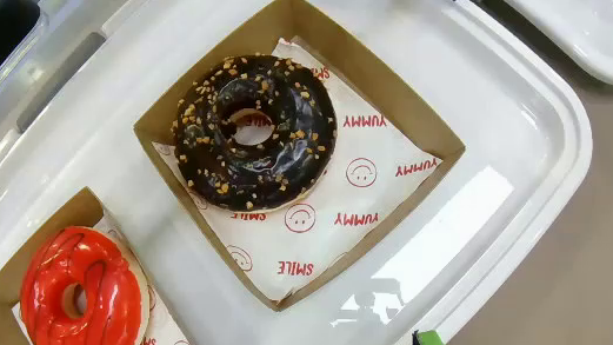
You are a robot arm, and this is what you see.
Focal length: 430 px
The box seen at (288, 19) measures 13.7 centimetres across.
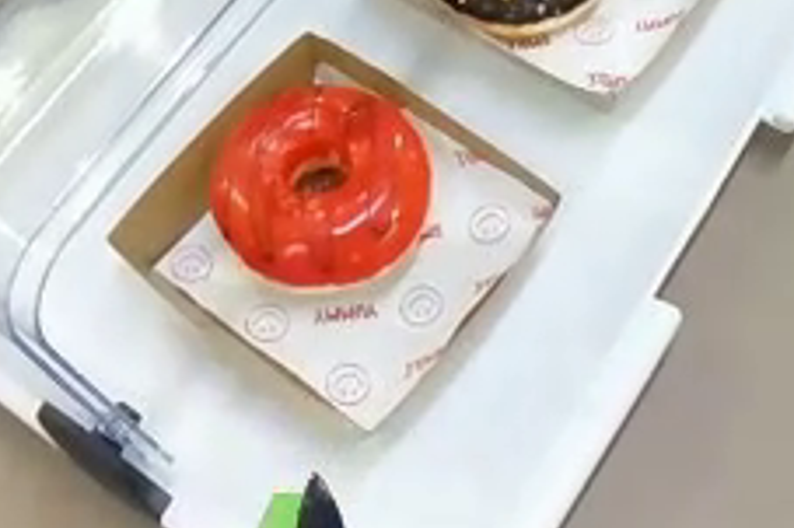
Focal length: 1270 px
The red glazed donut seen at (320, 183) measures 8.9 centimetres across.
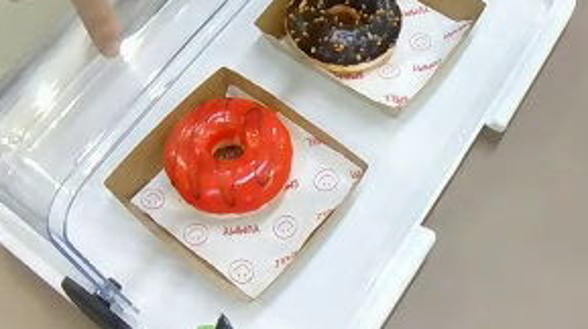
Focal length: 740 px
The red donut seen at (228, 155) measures 8.9 centimetres across.
